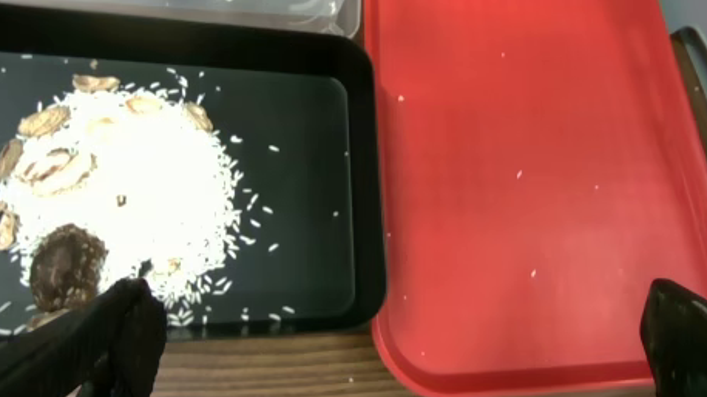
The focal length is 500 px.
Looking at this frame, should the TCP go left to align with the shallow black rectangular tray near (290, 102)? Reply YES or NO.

YES

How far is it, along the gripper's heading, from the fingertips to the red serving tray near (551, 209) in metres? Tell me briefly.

The red serving tray near (551, 209): 0.243 metres.

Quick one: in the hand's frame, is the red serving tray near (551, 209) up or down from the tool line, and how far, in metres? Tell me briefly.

You'd move 0.150 metres down.

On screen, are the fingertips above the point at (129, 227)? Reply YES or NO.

NO.

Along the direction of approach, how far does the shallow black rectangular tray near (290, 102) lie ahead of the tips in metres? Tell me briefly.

0.252 metres in the pointing direction.

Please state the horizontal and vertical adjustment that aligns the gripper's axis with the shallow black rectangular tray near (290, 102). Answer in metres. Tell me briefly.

Go 0.079 metres left and 0.066 metres down.

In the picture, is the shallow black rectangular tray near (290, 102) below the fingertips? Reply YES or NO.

NO.

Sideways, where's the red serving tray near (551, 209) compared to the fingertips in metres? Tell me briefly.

0.112 metres right, roughly.

